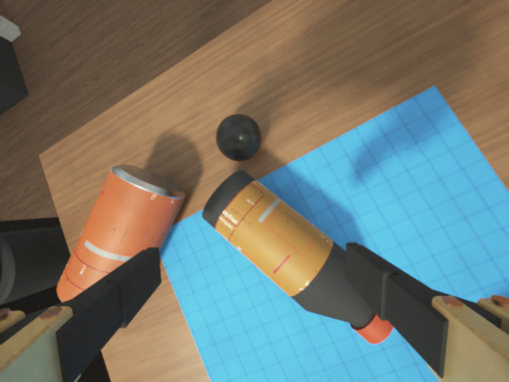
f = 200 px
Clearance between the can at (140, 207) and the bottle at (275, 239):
3 cm
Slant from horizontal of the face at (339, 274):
30 deg
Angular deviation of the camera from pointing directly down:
12 deg
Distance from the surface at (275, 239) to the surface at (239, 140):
8 cm
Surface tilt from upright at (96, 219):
78 deg
